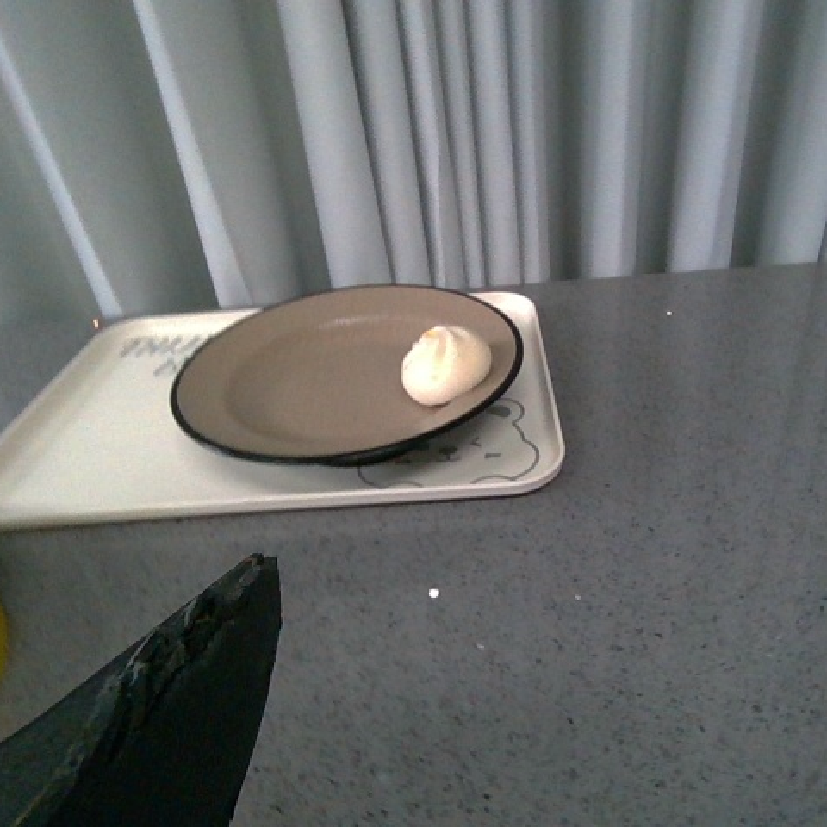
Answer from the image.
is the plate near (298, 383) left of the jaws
yes
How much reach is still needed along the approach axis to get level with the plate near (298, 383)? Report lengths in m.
approximately 0.373 meters
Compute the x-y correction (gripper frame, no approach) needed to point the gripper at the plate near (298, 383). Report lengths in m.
left by 0.145 meters; down by 0.157 meters
